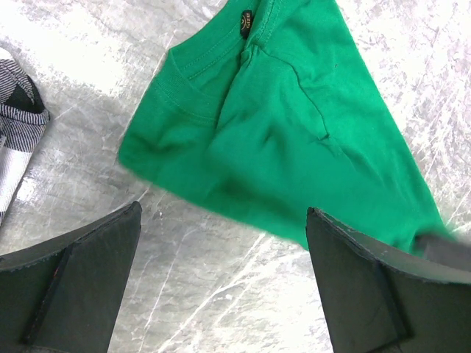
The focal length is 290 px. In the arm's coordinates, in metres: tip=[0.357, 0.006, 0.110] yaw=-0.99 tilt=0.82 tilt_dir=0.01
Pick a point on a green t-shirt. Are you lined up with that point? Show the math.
Green t-shirt: pixel (294, 147)
Going straight down, the gripper lands at: (167, 177)
Offset right in the picture ~ 0.120 m
Offset up in the picture ~ 0.019 m
Picture right, in the arm's axes = (cos(yaw), sin(yaw)) = (cos(-0.99), sin(-0.99)) = (0.549, -0.836)
Picture up, in the arm's axes = (-sin(yaw), cos(yaw)) = (0.836, 0.549)
Move = offset right * picture right + offset up * picture up = 0.120 * (0.549, -0.836) + 0.019 * (0.836, 0.549) = (0.082, -0.090) m
Goal = tip + move = (0.357, 0.006) + (0.082, -0.090) = (0.439, -0.084) m
Distance to move = sqrt(0.082**2 + (-0.090)**2) = 0.122 m
Lined up (within 0.02 m)? 0.122 >= 0.02, so no
